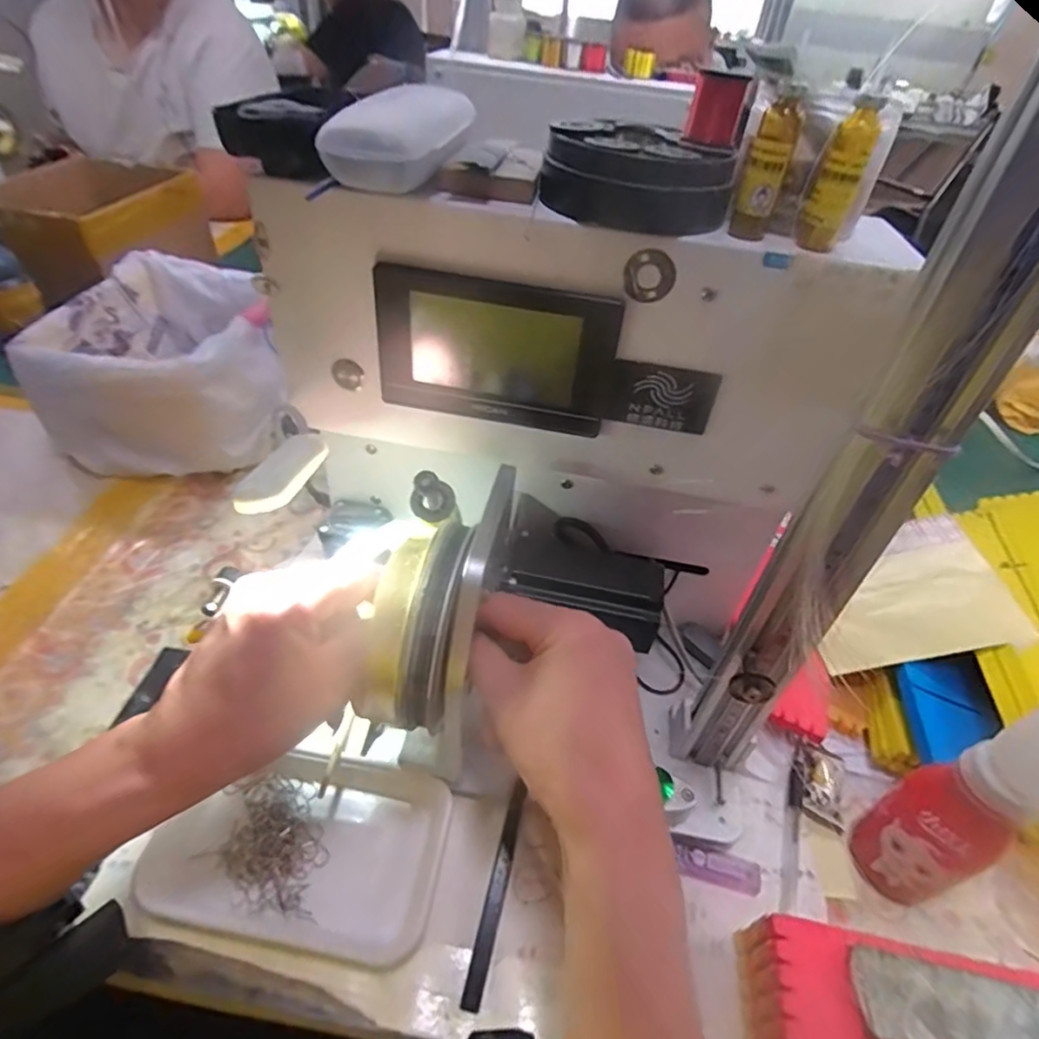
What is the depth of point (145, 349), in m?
0.630
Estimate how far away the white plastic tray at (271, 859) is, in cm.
38.3
